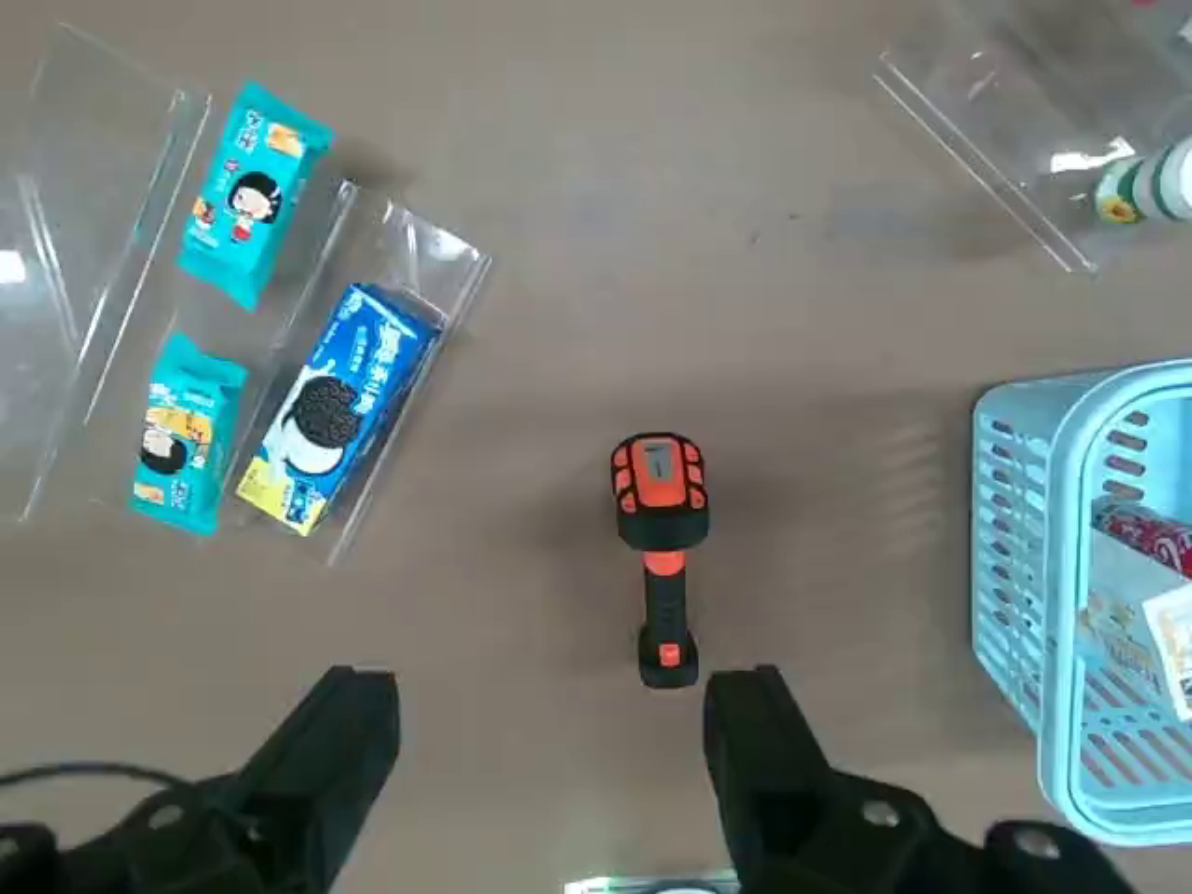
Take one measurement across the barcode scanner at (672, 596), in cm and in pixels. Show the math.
True size ≈ 20.1 cm
Opposite edges: (652, 434), (684, 686)
Apparent size = √((684 − 652)² + (686 − 434)²) = 254 px
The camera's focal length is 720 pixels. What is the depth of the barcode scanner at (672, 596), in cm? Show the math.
Distance = focal length × true size ÷ apparent size = 720 × 20.1 ÷ 254 = 57.0 cm
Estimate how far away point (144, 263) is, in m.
0.563
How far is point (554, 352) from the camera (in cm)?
58.0
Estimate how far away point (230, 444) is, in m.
0.493
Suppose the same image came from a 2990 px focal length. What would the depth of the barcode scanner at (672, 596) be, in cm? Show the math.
Distance = focal length × true size ÷ apparent size = 2990 × 20.1 ÷ 254 = 236.6 cm
